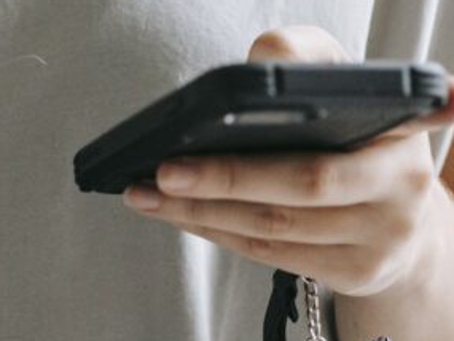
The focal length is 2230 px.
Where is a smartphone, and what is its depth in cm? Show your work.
Pixel: (263, 115)
Endpoints: (75, 153), (445, 77)
Size in pixels = sqrt((445 - 75)**2 + (153 - 77)**2) = 378 px
Physical size ~ 12.4 cm
Distance from the camera = focal length * physical size / size in pixels = 2230 * 12.4 / 378 = 73.2 cm
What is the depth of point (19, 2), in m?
0.915
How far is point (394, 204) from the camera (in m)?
0.826
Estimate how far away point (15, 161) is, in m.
0.921
